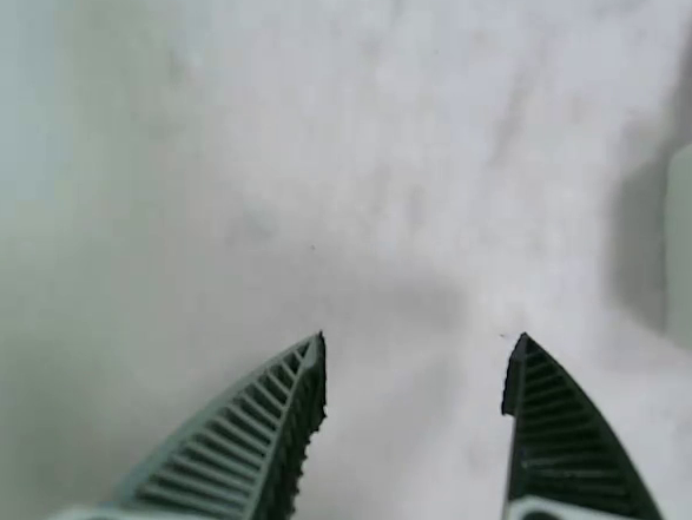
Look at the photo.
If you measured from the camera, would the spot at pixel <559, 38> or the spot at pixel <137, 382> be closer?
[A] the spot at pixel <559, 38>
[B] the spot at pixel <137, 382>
[A]
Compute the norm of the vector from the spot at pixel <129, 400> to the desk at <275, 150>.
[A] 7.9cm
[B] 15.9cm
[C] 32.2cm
[A]
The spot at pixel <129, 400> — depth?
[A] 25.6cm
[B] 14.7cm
[B]
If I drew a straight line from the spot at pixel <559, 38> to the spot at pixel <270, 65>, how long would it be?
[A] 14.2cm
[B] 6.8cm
[B]
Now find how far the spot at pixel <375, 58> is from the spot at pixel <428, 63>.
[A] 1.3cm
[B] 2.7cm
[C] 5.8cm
[A]
